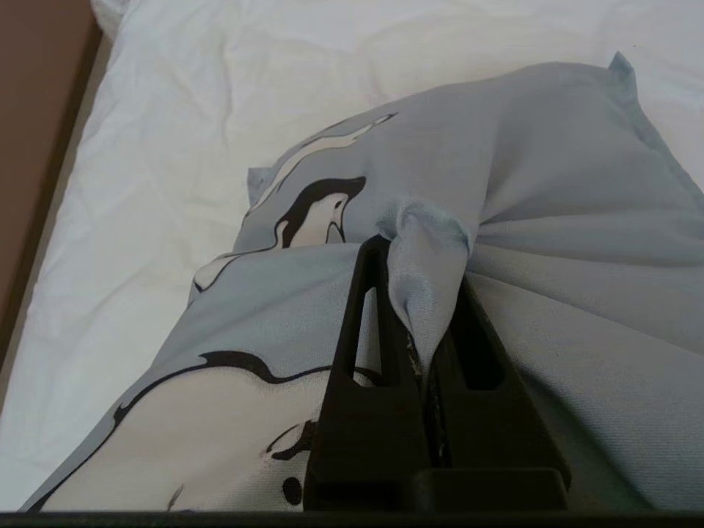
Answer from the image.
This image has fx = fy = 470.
true distance point [32, 29] to point [189, 182]	1.284 m
farther from camera (point [189, 182] vs point [5, 115])	Point [5, 115]
point [5, 60] depth from viewpoint	1.376 m
point [32, 29] distance to camera	1.463 m
point [273, 23] distance to camera	0.695 m
